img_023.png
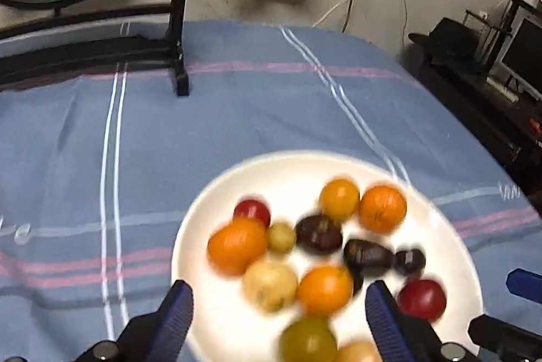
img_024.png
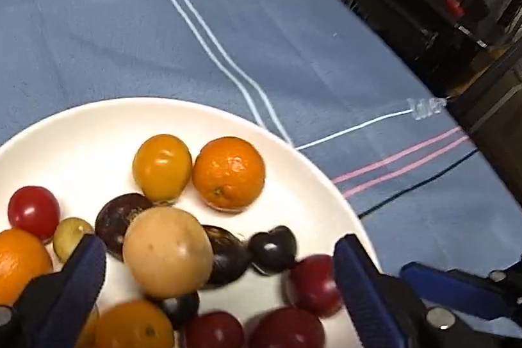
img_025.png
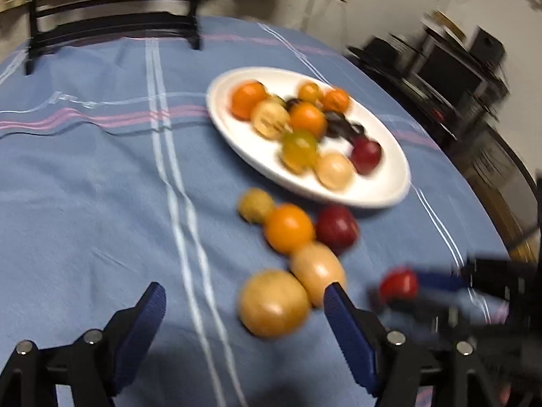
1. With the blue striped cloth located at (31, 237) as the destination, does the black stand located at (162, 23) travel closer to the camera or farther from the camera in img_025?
closer
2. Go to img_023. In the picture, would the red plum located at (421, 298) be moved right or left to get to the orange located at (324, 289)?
left
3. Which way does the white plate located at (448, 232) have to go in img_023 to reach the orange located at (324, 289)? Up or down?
down
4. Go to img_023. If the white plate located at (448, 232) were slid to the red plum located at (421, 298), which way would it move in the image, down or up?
down
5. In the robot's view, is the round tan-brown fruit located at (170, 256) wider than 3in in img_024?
No.
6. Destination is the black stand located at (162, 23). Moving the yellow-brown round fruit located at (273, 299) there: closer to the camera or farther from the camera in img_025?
farther
